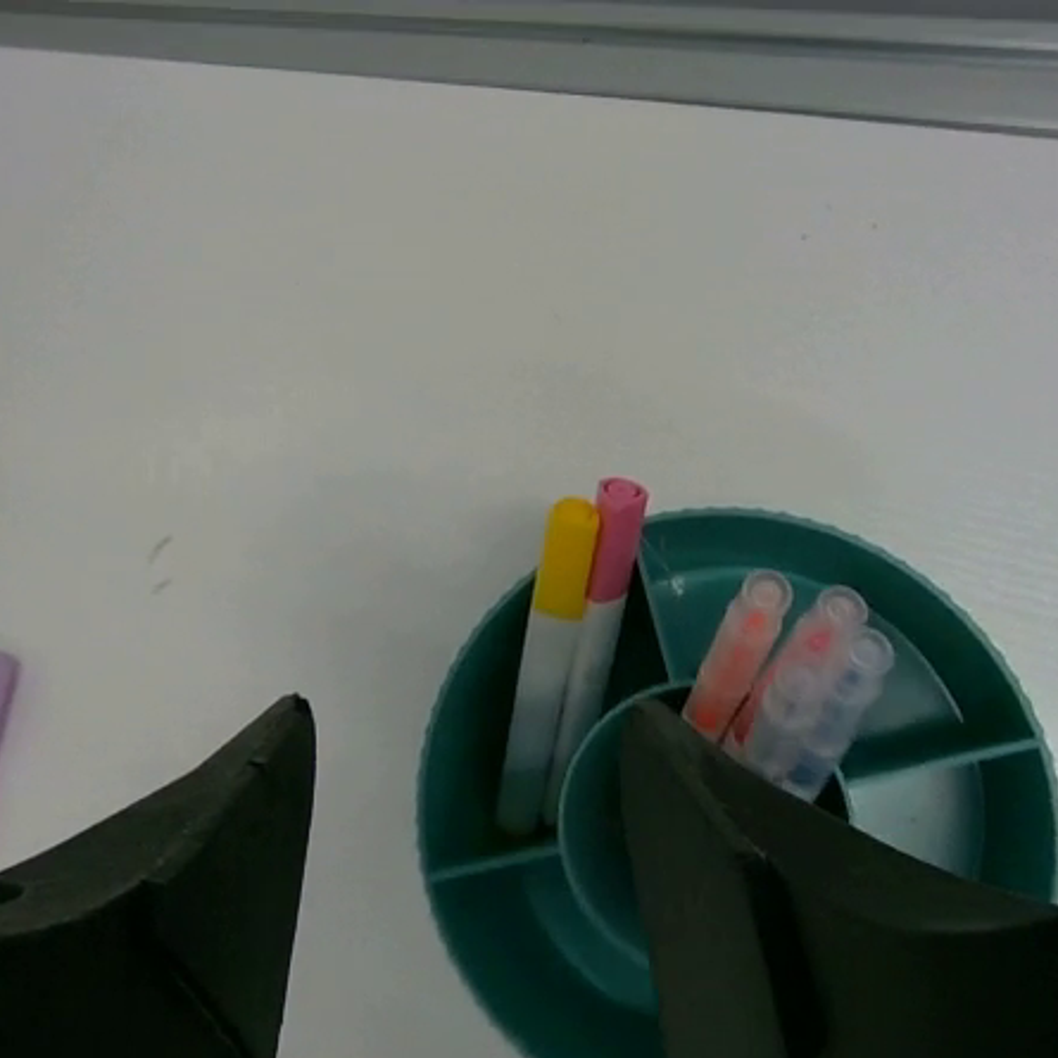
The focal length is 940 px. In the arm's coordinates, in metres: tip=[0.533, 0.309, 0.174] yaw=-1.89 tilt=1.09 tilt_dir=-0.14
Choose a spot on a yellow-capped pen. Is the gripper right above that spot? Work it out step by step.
Yellow-capped pen: at (555, 616)
Going straight down, the gripper lands at: (642, 746)
Offset right in the image: about -0.007 m
Offset up in the image: about 0.029 m
Image right, in the arm's axes = (cos(yaw), sin(yaw)) = (cos(-1.89), sin(-1.89)) = (-0.314, -0.949)
Image up, in the arm's axes = (-sin(yaw), cos(yaw)) = (0.949, -0.314)
Move = offset right * image right + offset up * image up = -0.007 * (-0.314, -0.949) + 0.029 * (0.949, -0.314) = (0.030, -0.002) m
Target = tip + move = (0.533, 0.309) + (0.030, -0.002) = (0.563, 0.307) m
Length of the move = sqrt(0.030^2 + (-0.002)^2) = 0.030 m
Lined up (within 0.02 m)? 0.030 >= 0.02, so no
